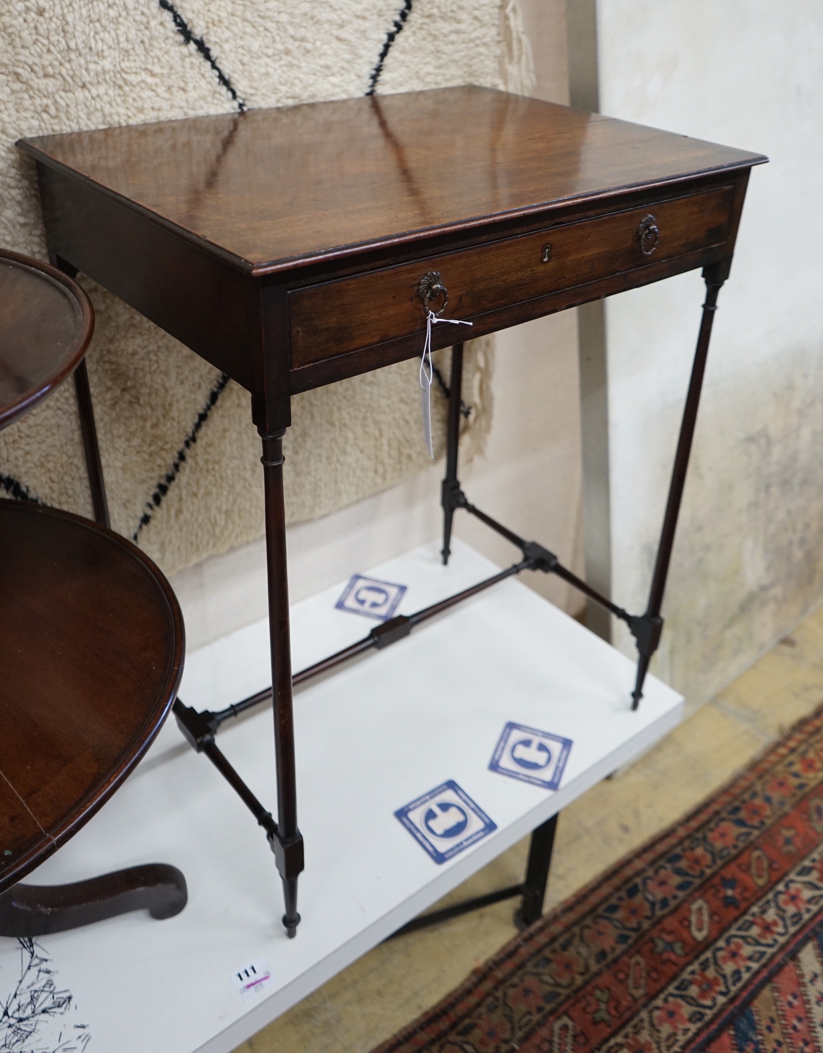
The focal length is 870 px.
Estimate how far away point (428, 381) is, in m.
0.787
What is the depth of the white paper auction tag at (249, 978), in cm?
92.6
